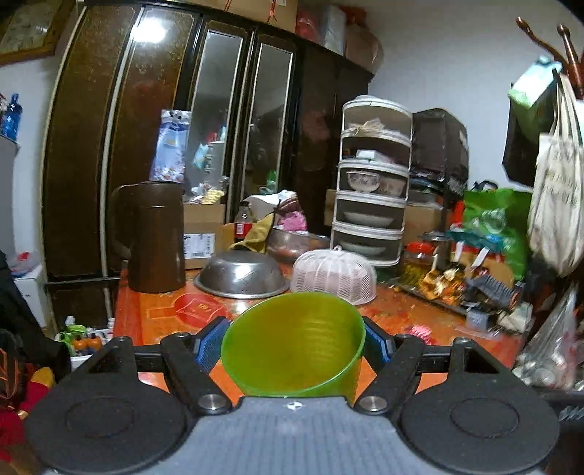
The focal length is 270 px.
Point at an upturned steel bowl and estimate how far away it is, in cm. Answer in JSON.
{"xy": [241, 272], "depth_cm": 63.1}
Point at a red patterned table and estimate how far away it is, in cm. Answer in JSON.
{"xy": [161, 311], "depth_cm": 48.5}
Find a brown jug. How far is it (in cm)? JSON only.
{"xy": [155, 238], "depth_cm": 55.5}
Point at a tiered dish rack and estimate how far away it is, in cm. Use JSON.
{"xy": [372, 183], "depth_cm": 73.2}
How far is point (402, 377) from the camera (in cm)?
7.0
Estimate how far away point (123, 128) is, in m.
0.894
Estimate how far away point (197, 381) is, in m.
0.069
